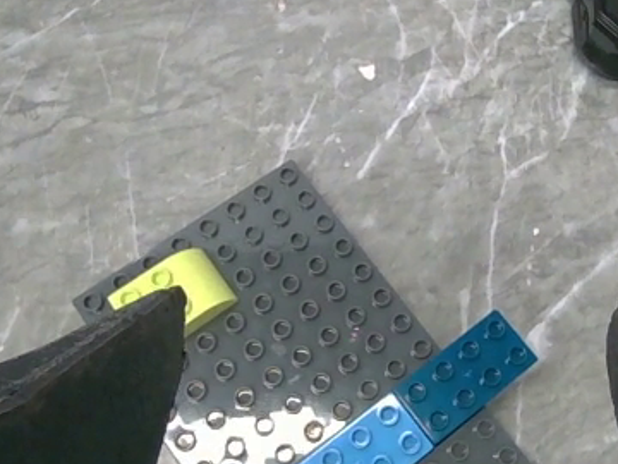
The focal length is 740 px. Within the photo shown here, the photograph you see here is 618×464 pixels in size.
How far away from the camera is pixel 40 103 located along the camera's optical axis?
17.26 inches

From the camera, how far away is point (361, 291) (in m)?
0.370

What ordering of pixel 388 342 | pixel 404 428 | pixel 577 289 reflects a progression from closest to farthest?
pixel 404 428 < pixel 388 342 < pixel 577 289

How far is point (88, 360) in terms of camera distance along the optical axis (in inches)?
4.53

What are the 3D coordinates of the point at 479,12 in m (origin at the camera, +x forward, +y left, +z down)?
(0.448, -0.107, -0.136)

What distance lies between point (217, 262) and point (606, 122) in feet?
0.780

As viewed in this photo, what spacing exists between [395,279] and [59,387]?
29.7cm

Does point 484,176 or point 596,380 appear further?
point 484,176

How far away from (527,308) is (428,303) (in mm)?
53

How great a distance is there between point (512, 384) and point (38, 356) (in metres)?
0.297

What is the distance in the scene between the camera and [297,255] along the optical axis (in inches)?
14.87

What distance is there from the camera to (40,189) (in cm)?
42.0

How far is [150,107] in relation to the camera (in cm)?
43.4

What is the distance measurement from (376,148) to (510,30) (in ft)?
0.387

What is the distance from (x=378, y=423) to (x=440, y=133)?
173 millimetres

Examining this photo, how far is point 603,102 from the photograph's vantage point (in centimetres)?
42.3

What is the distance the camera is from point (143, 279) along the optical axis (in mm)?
356

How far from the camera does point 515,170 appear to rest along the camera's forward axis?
410 millimetres

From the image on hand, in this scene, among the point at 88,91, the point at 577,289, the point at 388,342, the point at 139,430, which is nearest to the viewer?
the point at 139,430

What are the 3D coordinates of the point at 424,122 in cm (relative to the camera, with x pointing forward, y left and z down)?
(42.3, -6.8, -6.3)

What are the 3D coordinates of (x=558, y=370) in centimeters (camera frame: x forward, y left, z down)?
(37.1, -13.0, 7.2)

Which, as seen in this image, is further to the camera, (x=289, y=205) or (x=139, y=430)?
(x=289, y=205)

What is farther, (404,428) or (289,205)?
(289,205)
